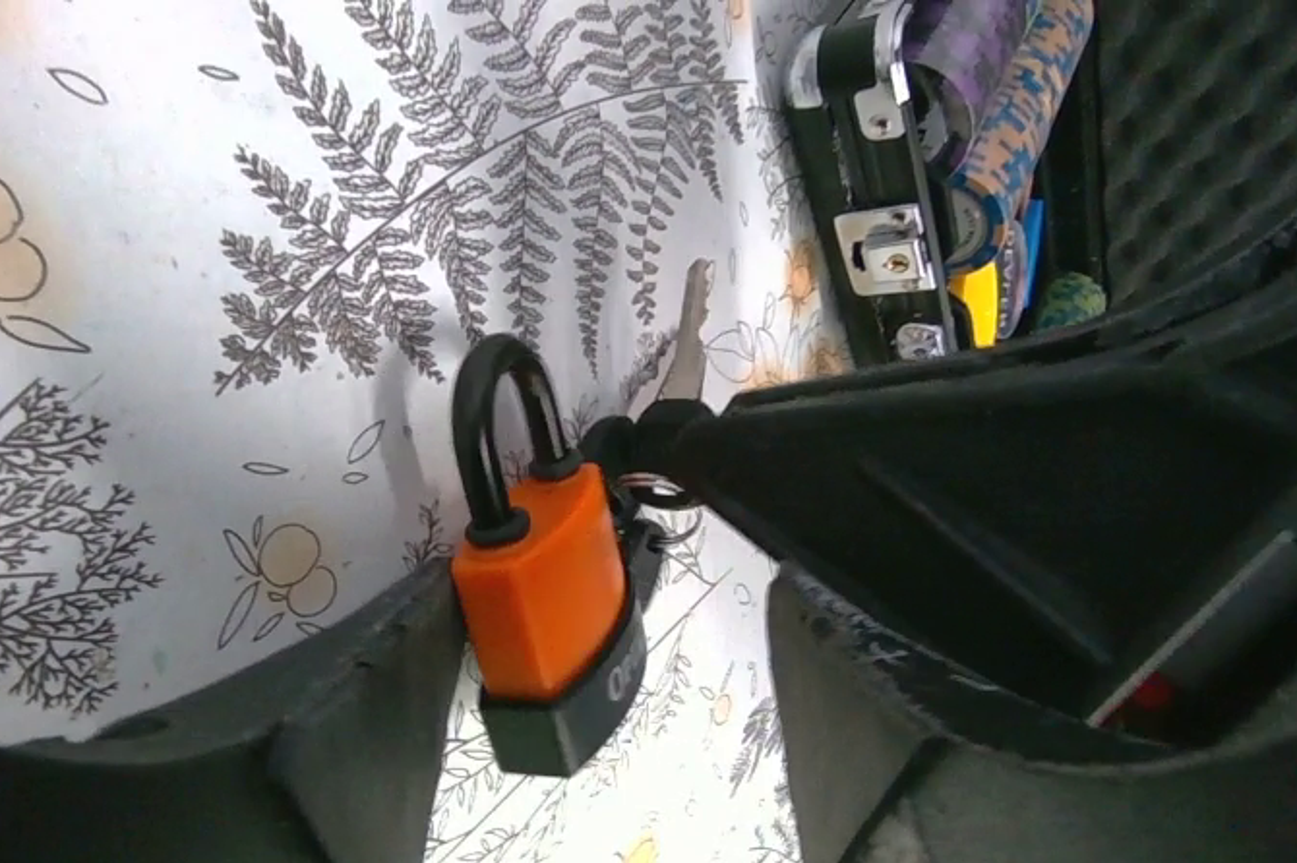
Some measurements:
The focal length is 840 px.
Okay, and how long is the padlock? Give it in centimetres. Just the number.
7.5
